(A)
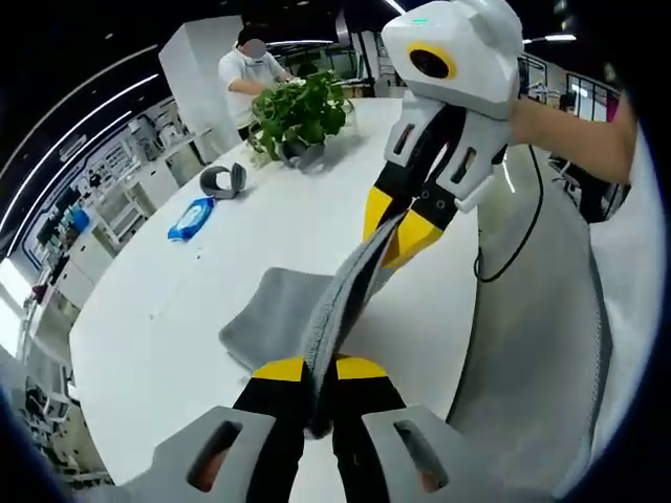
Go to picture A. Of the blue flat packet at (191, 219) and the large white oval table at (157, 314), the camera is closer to the large white oval table.
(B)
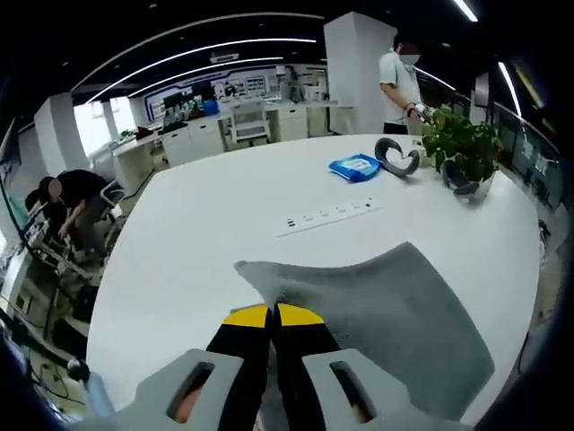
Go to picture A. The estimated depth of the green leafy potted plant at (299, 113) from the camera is 22.9in.
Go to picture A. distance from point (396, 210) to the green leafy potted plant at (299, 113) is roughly 23.9in
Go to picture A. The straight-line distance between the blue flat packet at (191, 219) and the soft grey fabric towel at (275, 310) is 17.7in.
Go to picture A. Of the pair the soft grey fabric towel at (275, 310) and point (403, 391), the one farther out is the soft grey fabric towel at (275, 310).
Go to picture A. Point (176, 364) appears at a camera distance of 12.2in.
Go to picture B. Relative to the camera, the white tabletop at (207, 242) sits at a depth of 15.0in.
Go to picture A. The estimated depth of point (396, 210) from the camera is 5.9in.
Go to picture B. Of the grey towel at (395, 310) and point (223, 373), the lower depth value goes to point (223, 373).
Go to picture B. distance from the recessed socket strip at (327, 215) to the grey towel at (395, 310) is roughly 9.8in
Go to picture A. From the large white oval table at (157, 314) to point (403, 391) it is 20.6in.
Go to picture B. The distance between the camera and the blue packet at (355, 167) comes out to 21.6in.
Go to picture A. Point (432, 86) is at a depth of 3.8in.
